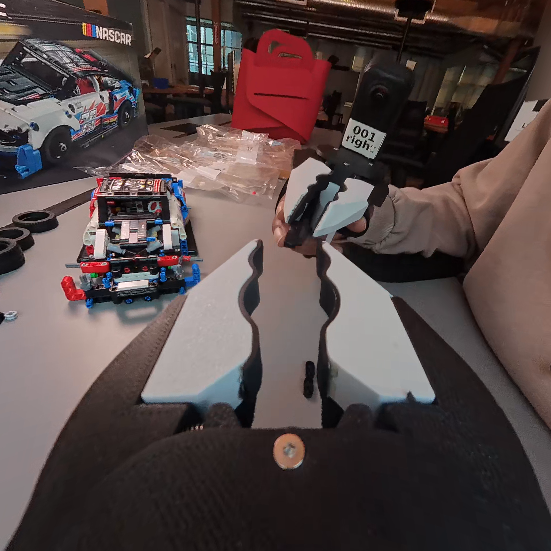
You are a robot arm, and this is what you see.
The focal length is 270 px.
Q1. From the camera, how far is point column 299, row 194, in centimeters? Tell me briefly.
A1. Point column 299, row 194 is at a depth of 18 centimeters.

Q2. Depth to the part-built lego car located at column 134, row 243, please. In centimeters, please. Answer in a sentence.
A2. Along the camera's viewing axis, the part-built lego car located at column 134, row 243 is 28 centimeters out.

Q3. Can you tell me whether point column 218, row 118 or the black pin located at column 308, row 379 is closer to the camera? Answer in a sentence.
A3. Of point column 218, row 118 and the black pin located at column 308, row 379, the shallower in depth is the black pin located at column 308, row 379.

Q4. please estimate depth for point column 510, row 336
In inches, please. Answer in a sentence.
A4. The camera is separated from point column 510, row 336 by 9 inches.

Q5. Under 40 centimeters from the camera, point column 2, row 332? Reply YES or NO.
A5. YES.

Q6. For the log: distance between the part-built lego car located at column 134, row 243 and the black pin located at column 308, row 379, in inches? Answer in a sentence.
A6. A string stretched from the part-built lego car located at column 134, row 243 to the black pin located at column 308, row 379 would measure 8 inches.

